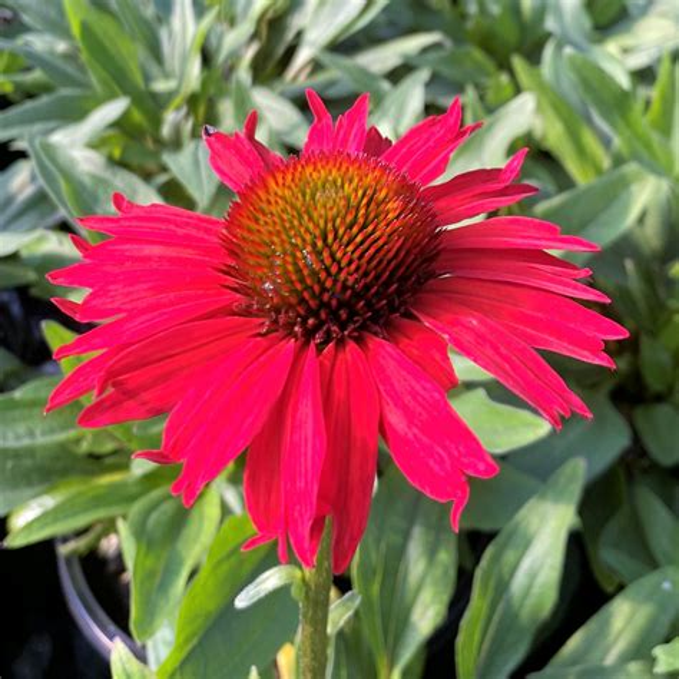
Query: What is the depth value of the silvery green leaf near x=267, y=585?
Result: About 22 cm.
Query: With the gripper opened to 2 cm, will the orange disc floret near x=331, y=244 fit between the fingers?
Result: No.
Query: Before I do anything, I need to know how wide the red coneflower near x=328, y=320 is.
Result: About 9 cm.
Query: What's the span of the drooping petal near x=347, y=447 along its longest direction?
Result: About 3 cm.
Query: If I drew a straight line from the drooping petal near x=347, y=447 to the orange disc floret near x=331, y=244, how long would it be?
Result: About 4 cm.
